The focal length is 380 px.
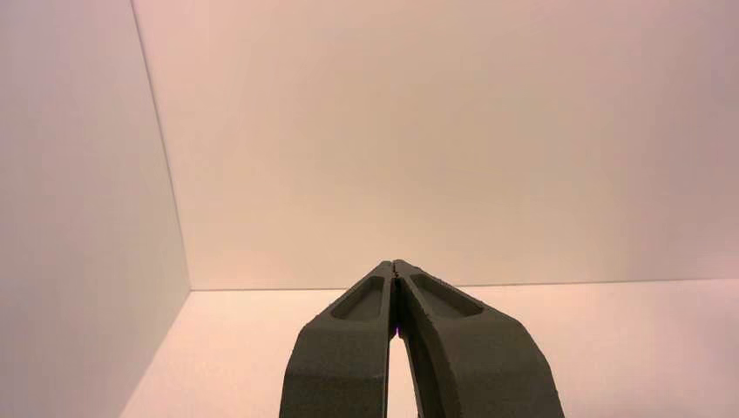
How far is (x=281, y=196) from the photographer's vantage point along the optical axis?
0.61 meters

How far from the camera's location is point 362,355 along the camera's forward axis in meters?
0.07

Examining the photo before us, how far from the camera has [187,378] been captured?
51.2 cm

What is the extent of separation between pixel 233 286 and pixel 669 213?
78.3 centimetres

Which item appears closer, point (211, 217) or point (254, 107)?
point (254, 107)

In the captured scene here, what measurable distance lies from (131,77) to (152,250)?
242 millimetres

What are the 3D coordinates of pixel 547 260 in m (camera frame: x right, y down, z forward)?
(0.324, 0.088, 0.682)

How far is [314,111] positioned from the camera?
0.55 m

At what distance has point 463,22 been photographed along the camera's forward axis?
51.4cm

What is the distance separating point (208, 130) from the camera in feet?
1.85

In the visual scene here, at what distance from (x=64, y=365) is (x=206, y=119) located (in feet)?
1.15

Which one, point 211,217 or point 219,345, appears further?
point 211,217

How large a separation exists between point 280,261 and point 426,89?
37.0 cm

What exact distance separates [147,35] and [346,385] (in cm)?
59.8

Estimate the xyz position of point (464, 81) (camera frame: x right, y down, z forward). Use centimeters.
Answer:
(13.9, -19.0, 54.5)

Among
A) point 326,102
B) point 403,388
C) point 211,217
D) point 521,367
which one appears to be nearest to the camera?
point 521,367

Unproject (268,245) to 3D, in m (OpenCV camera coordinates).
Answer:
(-0.169, 0.056, 0.639)

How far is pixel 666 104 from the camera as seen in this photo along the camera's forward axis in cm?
57.8

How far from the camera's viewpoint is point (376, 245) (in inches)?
25.43

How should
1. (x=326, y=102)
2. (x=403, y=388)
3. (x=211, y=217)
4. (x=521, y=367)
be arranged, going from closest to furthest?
(x=521, y=367) → (x=403, y=388) → (x=326, y=102) → (x=211, y=217)

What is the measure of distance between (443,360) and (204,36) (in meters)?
0.57

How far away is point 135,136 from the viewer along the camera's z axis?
0.51 metres
